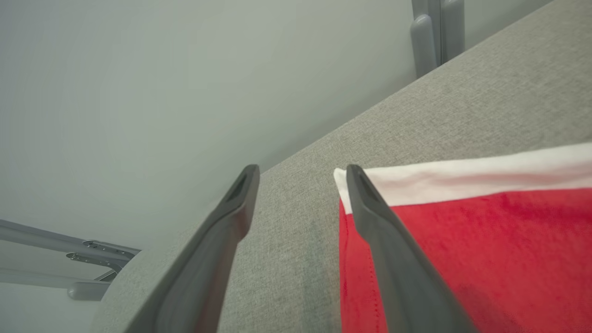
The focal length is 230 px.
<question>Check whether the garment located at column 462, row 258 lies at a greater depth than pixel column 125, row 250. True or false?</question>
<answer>false</answer>
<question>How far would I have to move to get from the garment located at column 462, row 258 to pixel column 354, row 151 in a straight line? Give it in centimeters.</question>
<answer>around 9.7 centimeters</answer>
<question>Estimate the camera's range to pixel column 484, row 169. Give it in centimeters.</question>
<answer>around 11.2 centimeters</answer>
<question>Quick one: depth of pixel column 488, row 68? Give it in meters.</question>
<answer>around 0.160 meters</answer>
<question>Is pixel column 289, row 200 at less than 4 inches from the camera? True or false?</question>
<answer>false</answer>
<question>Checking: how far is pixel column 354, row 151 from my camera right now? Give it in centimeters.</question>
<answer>around 17.6 centimeters</answer>
